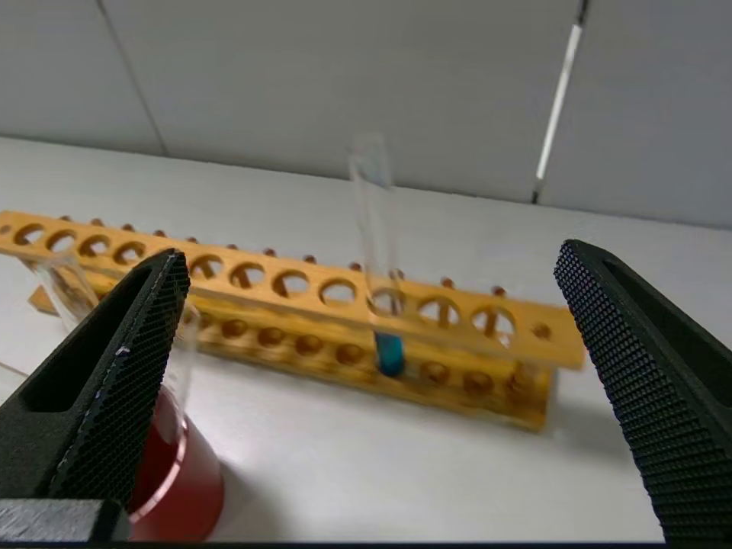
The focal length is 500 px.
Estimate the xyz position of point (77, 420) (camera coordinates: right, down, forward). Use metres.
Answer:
(-0.045, 0.023, 0.073)

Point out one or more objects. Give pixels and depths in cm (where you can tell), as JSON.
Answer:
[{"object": "rack", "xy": [269, 285], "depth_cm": 29.9}, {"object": "red beaker", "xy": [181, 473]}]

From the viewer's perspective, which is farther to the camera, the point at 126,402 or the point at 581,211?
the point at 581,211

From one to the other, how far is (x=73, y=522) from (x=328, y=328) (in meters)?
0.304

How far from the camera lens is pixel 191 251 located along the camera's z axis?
0.319m

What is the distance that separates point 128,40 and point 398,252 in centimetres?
32.1

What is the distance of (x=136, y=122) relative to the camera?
529 millimetres

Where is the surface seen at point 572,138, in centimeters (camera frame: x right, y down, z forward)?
(16.1, -10.7, 40.2)

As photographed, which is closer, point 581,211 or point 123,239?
point 123,239

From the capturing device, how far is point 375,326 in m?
0.279

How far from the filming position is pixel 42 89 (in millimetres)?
529

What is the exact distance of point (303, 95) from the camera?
17.52 inches

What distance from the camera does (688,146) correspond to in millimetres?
381

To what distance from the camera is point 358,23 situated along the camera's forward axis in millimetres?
381

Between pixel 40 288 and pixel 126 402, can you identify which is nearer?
pixel 126 402

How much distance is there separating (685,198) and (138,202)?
0.497 metres

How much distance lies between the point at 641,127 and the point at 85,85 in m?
0.525

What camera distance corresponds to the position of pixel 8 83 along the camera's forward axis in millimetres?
537
